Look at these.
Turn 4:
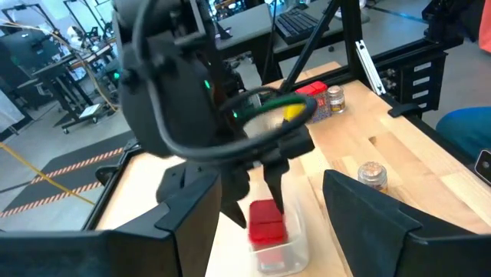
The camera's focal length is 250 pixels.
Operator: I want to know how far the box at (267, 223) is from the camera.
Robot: 32 cm
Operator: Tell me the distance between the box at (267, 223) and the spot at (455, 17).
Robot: 75 cm
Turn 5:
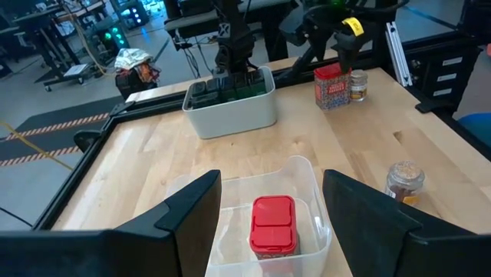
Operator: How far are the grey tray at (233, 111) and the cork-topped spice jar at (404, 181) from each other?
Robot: 32 cm
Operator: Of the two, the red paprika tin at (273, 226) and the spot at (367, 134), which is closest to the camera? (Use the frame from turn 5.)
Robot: The red paprika tin at (273, 226)
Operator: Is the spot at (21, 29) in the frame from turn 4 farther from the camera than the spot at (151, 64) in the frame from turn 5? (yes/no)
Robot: Yes
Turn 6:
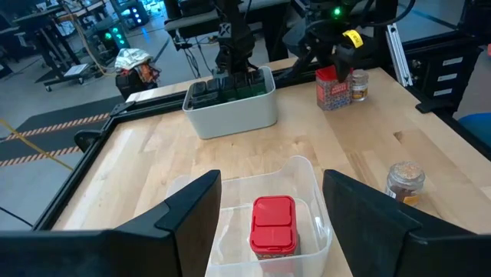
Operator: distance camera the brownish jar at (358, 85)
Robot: 52 cm
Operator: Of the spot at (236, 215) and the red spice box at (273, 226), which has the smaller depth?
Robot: The red spice box at (273, 226)
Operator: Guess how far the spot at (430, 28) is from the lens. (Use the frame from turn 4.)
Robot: 69 cm
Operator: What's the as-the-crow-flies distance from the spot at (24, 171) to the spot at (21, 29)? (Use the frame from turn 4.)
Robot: 203 cm
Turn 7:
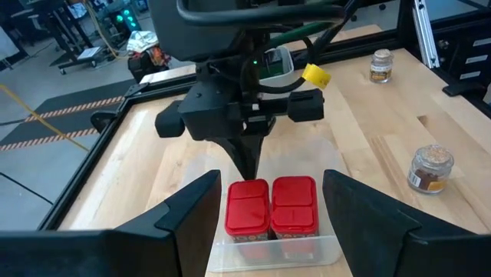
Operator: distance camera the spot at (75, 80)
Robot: 363 cm
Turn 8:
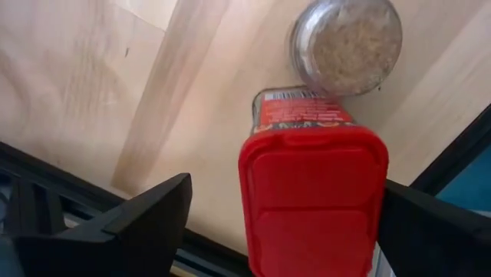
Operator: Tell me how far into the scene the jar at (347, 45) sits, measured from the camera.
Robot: 8 cm
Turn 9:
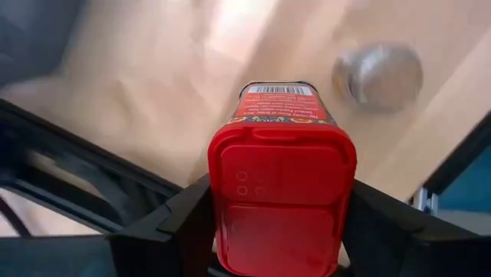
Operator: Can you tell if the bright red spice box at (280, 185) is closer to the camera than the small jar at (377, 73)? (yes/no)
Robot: Yes
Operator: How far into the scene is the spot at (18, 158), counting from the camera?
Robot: 22 cm
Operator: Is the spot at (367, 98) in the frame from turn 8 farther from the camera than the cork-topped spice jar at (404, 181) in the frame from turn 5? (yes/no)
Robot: No
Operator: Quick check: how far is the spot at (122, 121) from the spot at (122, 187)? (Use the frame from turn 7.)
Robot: 25 cm
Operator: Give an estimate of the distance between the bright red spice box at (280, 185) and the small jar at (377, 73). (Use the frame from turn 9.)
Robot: 10 cm
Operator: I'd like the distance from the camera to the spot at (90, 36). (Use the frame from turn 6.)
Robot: 418 cm
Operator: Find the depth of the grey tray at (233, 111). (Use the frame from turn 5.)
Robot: 50 cm
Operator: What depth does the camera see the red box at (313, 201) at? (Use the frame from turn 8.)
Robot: 8 cm
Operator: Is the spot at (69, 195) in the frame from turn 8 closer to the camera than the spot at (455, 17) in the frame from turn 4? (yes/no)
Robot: Yes
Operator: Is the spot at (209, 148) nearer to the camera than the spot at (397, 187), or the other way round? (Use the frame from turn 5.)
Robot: The spot at (397, 187)
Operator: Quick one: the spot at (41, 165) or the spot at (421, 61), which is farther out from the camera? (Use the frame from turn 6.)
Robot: The spot at (41, 165)
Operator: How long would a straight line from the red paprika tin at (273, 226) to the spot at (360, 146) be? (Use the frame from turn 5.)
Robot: 26 cm
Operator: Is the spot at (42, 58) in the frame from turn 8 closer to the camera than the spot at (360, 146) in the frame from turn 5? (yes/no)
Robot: Yes
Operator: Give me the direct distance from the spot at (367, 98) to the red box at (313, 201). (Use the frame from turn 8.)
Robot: 10 cm
